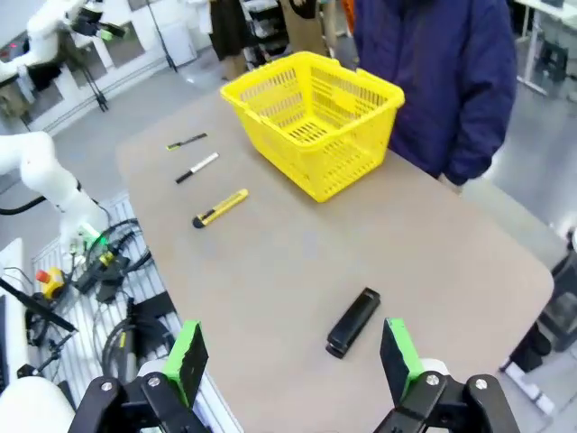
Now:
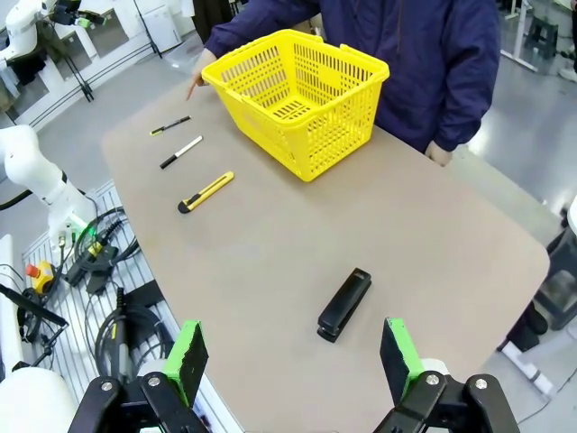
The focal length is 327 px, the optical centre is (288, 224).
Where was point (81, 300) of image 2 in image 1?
[90, 308]
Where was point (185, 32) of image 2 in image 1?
[200, 47]
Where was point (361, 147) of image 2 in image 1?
[375, 170]
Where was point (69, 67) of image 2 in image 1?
[85, 76]
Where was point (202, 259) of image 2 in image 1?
[215, 273]
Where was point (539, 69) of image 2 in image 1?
[549, 93]
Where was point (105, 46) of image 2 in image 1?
[121, 57]
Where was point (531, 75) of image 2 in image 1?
[541, 98]
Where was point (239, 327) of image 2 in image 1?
[249, 341]
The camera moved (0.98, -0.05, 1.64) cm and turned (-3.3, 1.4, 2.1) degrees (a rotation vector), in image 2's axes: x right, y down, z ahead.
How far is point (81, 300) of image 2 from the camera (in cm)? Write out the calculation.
In image 1: (90, 308)
Lens distortion: too large to triangulate
Depth ≈ 78.1 cm
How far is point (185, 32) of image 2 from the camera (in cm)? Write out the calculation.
In image 1: (200, 47)
Lens distortion: too large to triangulate
Depth ≈ 359.5 cm
